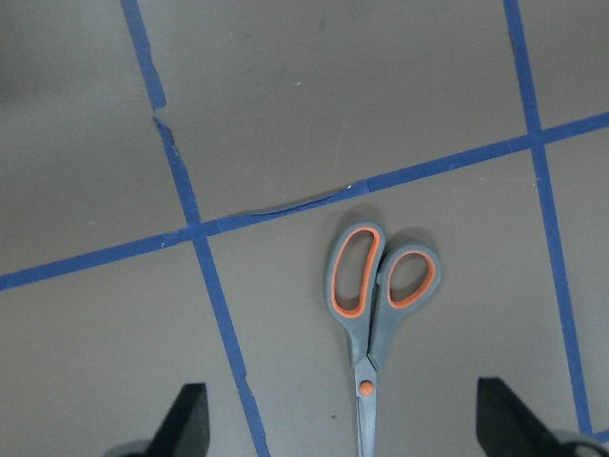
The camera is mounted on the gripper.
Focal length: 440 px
What about the scissors at pixel (x=371, y=324), within 3 inches of the jaw tips? Write 1 for yes and 0 for no.
=> 0
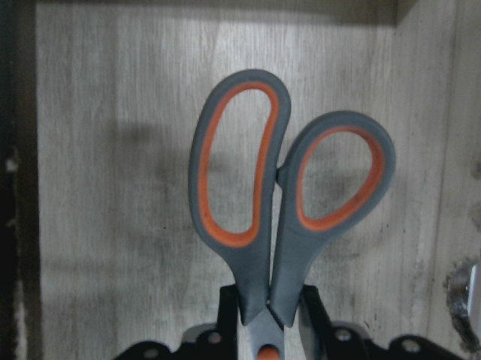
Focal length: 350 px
What about the scissors at pixel (x=267, y=305), within 1.1 inches of the jaw tips? Write 1 for yes and 0 for no.
=> 1
